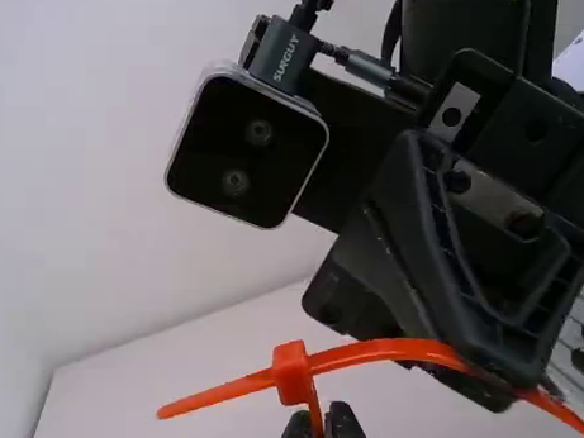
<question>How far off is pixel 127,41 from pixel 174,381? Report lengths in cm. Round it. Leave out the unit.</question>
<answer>52</answer>
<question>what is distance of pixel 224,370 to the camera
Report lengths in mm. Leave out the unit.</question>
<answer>752</answer>
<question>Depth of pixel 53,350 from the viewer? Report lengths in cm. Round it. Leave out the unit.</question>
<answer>90</answer>
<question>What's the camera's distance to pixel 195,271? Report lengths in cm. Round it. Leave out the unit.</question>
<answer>91</answer>
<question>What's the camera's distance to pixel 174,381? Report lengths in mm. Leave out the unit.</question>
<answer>760</answer>
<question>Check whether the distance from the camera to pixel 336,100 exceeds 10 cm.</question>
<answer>yes</answer>
